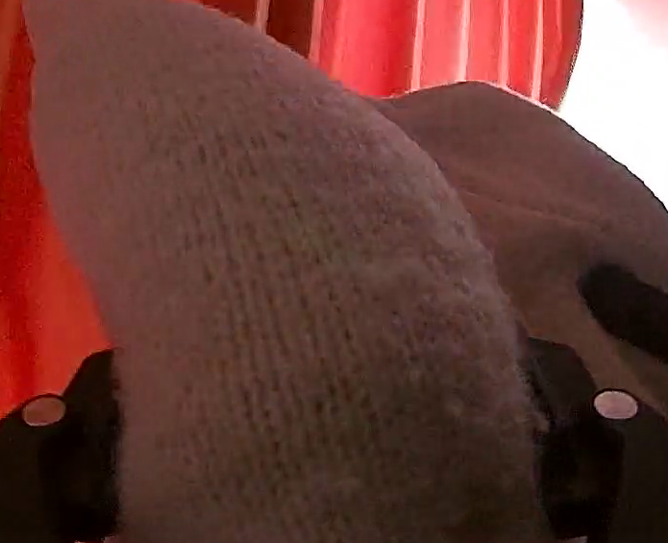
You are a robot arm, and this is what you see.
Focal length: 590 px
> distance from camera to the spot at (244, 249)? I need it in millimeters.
~80 millimeters
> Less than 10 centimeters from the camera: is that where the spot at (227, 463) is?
yes
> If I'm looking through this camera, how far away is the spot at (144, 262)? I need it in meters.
~0.084 meters
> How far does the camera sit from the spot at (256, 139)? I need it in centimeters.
~8.6 centimeters
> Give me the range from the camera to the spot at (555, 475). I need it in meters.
~0.079 meters
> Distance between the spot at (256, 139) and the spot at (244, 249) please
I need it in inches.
~0.7 inches
